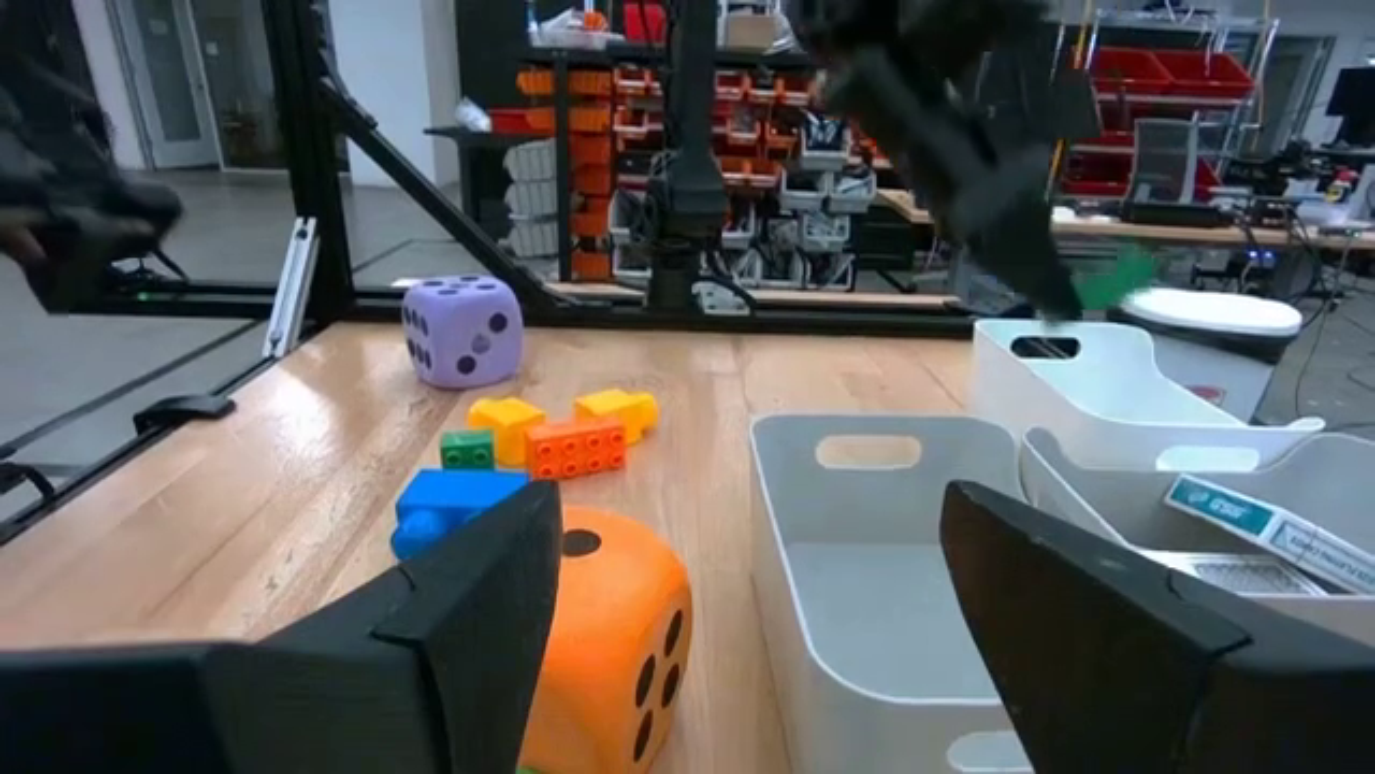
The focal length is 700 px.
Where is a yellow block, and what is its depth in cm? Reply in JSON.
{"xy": [508, 416], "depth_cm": 44.9}
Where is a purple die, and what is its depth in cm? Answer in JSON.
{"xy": [460, 310], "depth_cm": 54.8}
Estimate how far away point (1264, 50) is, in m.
4.427
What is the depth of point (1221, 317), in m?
1.821
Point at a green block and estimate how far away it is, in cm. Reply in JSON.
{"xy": [469, 443], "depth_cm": 42.0}
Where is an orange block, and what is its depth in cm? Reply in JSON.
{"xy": [574, 448], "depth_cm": 45.1}
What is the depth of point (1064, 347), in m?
0.561
